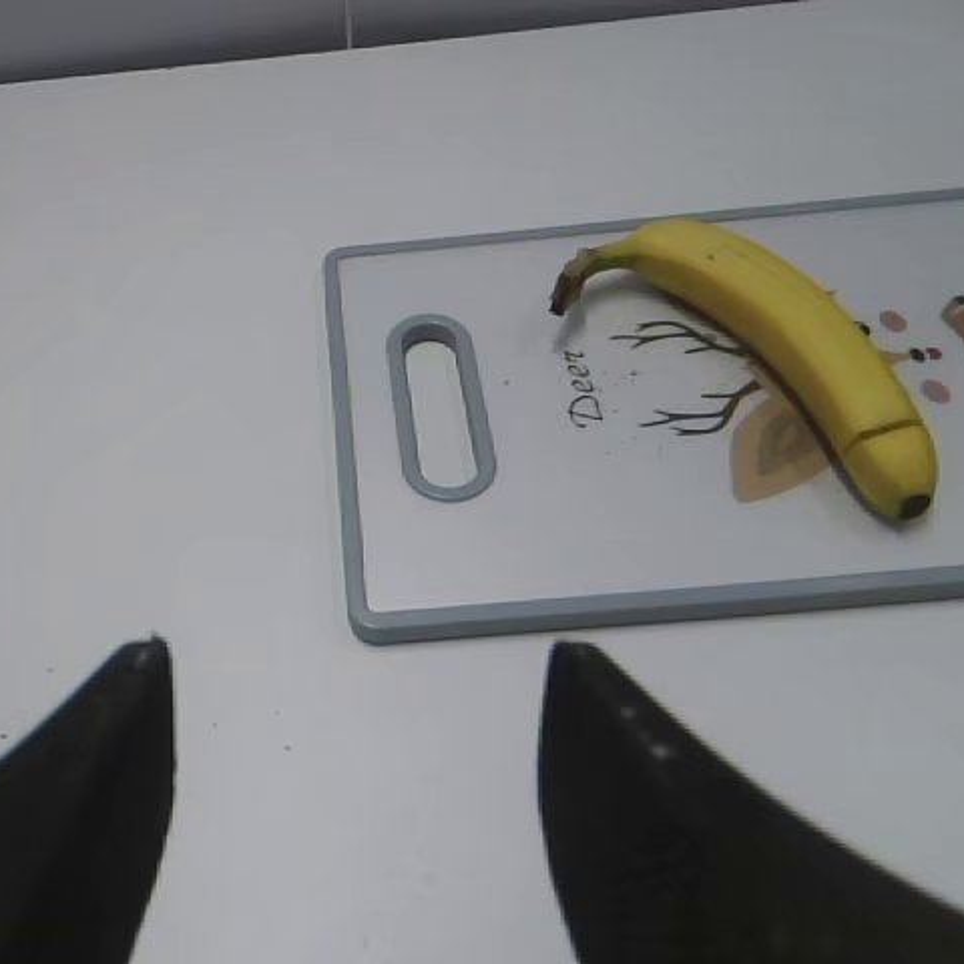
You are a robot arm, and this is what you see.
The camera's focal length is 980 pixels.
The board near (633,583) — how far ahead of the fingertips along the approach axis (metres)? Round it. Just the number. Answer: 0.23
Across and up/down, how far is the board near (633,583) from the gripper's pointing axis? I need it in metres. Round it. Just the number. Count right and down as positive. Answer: [0.11, 0.11]
